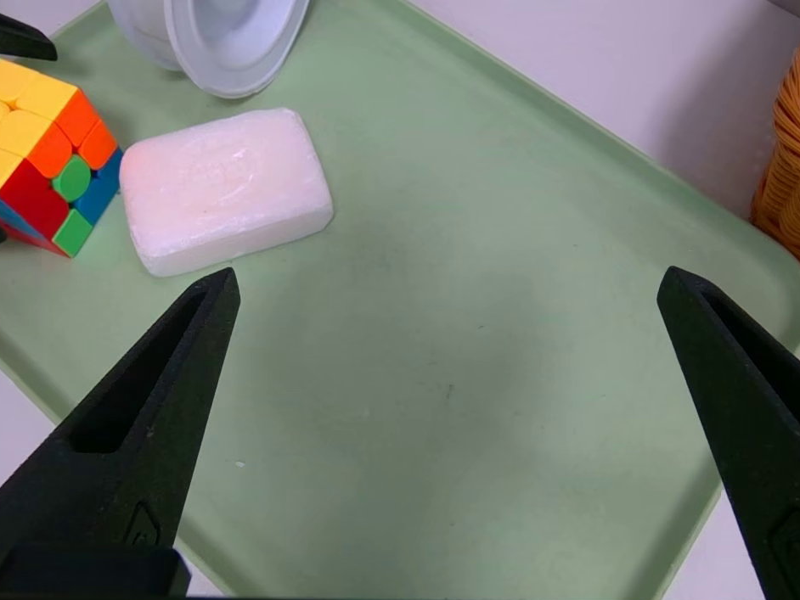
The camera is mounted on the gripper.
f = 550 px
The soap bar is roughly 0.08 m across.
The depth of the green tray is 0.23 m.
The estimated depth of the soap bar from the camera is 0.24 m.
